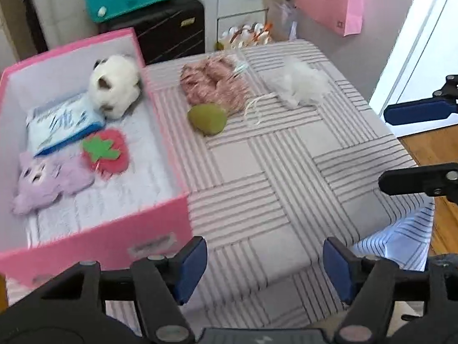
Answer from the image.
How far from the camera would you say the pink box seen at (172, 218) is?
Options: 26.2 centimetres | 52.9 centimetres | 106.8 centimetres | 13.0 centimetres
26.2 centimetres
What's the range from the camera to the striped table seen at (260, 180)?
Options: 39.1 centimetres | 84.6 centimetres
39.1 centimetres
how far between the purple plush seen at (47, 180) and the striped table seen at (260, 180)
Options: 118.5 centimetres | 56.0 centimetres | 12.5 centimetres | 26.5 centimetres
26.5 centimetres
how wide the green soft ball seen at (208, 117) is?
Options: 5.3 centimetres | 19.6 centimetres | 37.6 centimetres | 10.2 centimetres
5.3 centimetres
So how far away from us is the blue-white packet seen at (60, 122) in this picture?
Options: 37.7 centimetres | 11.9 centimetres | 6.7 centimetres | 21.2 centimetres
37.7 centimetres
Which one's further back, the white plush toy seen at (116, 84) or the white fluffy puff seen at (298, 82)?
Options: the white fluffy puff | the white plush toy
the white fluffy puff
